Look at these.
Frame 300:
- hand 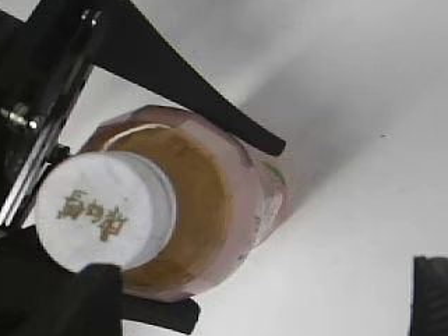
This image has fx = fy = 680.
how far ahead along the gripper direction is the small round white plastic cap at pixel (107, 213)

4.8 centimetres

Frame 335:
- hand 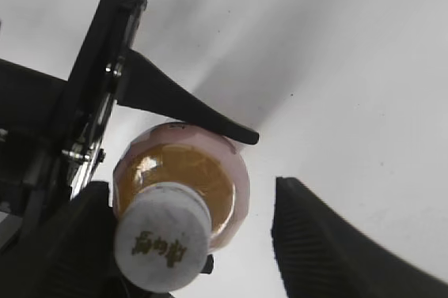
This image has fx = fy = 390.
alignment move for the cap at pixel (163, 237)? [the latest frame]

0.9 centimetres left; 0.8 centimetres down

